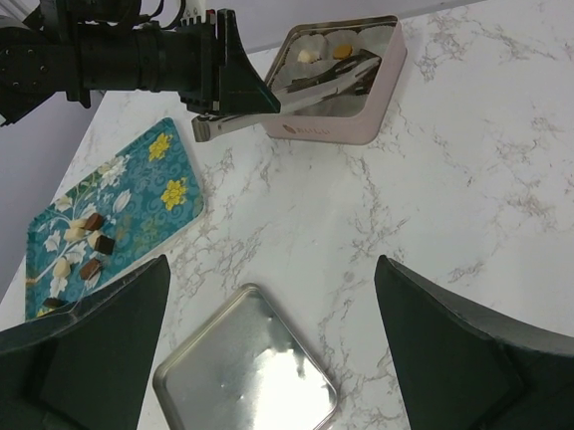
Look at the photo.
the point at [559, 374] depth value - 5.4 centimeters.
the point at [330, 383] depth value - 40.0 centimeters.
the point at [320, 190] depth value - 52.4 centimeters.
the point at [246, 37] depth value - 74.8 centimeters.
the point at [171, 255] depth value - 58.4 centimeters.
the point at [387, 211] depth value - 47.0 centimeters.
